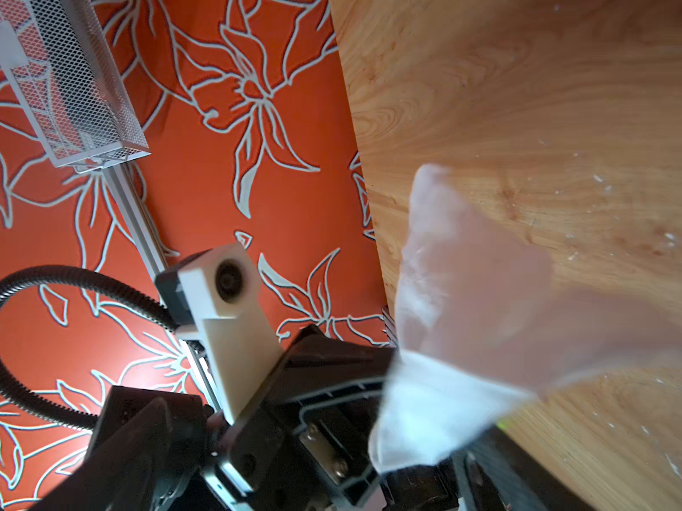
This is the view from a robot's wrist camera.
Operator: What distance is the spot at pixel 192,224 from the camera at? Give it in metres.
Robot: around 0.530m
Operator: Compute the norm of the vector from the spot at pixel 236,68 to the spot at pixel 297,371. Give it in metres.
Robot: around 0.529m
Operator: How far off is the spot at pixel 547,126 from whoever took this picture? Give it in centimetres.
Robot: around 20.2cm
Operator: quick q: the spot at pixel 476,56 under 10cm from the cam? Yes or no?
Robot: no
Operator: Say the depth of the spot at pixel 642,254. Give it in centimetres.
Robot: around 17.8cm
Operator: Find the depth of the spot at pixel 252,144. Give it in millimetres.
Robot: around 527mm
